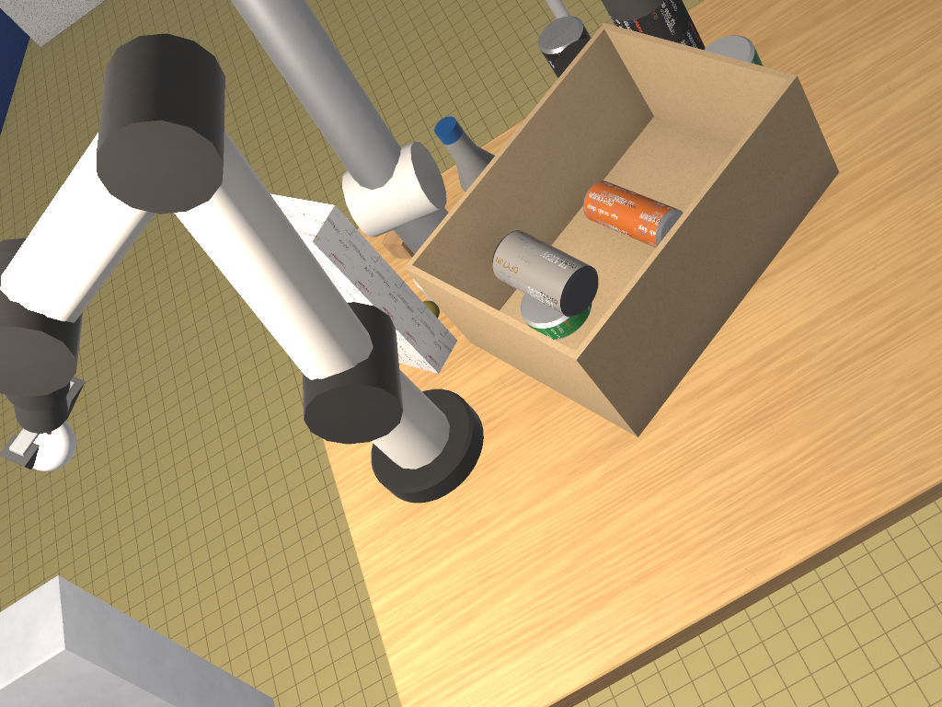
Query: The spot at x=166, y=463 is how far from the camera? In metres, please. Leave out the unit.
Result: 3.16
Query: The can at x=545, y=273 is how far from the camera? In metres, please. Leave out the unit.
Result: 1.54
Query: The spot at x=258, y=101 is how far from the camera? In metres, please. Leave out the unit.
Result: 3.81
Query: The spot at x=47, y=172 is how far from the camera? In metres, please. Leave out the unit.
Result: 4.18
